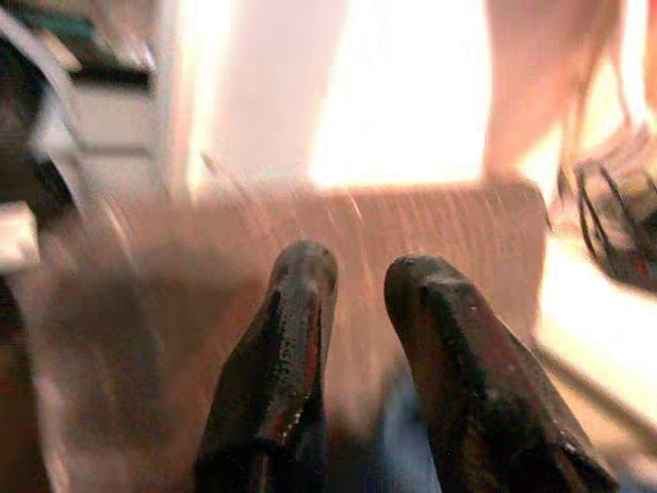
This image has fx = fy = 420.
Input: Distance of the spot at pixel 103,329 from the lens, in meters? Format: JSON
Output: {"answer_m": 0.122}
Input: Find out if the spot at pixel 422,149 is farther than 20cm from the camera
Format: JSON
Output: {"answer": true}
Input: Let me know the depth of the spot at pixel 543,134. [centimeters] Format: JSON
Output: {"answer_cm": 37.4}
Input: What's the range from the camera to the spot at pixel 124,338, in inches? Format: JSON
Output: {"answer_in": 4.9}
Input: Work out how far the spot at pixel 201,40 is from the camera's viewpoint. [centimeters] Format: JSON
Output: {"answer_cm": 28.4}
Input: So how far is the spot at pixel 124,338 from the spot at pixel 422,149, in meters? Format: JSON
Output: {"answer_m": 0.211}
